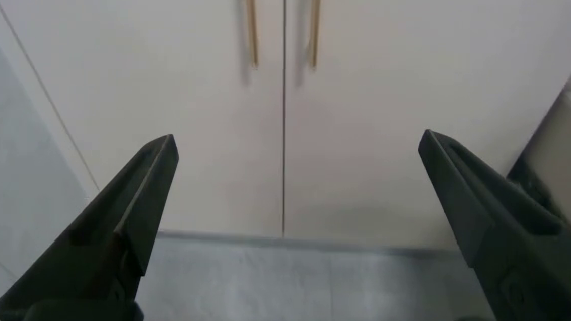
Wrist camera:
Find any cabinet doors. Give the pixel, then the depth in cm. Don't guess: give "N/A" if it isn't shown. (290, 92), 49.9 cm
